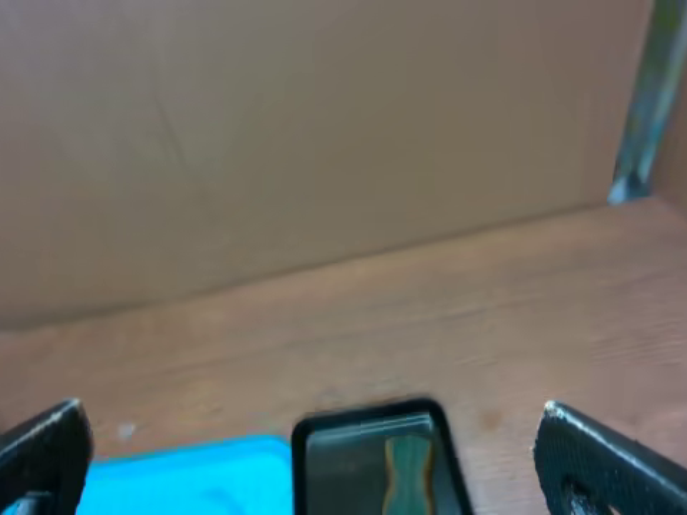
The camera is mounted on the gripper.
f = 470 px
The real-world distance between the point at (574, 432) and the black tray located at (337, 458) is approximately 0.535 metres.
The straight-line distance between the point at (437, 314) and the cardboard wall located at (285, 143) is 0.341 metres.
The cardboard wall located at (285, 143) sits 0.676 metres from the camera.
